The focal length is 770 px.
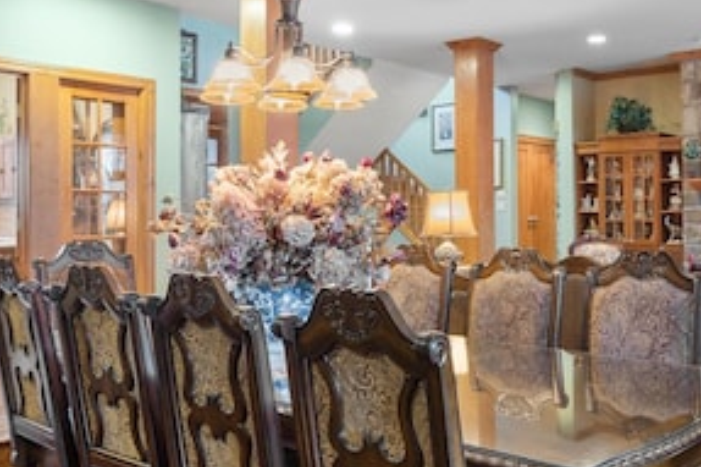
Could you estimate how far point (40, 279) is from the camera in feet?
11.2

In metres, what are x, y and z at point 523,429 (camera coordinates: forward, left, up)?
(1.83, -0.43, -0.47)

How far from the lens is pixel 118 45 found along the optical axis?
5.73 meters

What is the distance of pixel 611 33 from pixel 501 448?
566 centimetres

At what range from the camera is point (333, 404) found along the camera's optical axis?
1.65 meters

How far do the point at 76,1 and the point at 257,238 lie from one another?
12.1ft

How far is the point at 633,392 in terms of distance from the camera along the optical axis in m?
2.13

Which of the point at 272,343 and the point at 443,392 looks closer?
the point at 443,392

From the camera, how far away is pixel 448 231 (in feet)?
18.6

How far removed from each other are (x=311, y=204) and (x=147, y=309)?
61cm

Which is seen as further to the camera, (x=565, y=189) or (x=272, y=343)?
(x=565, y=189)

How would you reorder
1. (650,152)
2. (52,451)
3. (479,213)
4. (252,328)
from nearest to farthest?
(252,328), (52,451), (479,213), (650,152)

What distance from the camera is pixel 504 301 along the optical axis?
326 cm

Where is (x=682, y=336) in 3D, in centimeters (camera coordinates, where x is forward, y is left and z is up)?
(271, -124, -38)

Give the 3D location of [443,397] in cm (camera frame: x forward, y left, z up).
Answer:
(141, -18, -30)

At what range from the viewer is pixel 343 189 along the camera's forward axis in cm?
254

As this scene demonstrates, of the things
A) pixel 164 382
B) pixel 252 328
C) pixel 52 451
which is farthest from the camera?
pixel 52 451

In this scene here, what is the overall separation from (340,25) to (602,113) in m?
3.85

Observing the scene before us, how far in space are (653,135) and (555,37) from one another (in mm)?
2008

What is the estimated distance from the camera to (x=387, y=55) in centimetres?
751

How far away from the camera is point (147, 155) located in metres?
5.88

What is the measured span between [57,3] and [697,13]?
4664 mm

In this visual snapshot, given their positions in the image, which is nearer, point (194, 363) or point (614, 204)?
point (194, 363)
